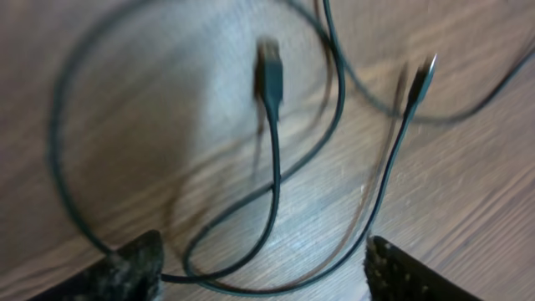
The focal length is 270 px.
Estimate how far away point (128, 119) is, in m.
0.155
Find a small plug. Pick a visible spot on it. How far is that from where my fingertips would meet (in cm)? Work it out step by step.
Where the fingertips would meet: at (265, 247), depth: about 9.5 cm
Small plug: at (270, 84), depth: about 16.0 cm
Ahead = object depth - fingertip depth = 16.0 - 9.5 = 6.5 cm
Right of the fingertips: about 0.2 cm
Down from the fingertips: about -7.3 cm
Distance = sqrt(ahead^2 + right^2 + down^2) = sqrt(6.5^2 + 0.2^2 + (-7.3)^2) = 9.8 cm
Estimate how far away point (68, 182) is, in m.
0.154
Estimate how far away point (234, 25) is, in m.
0.158
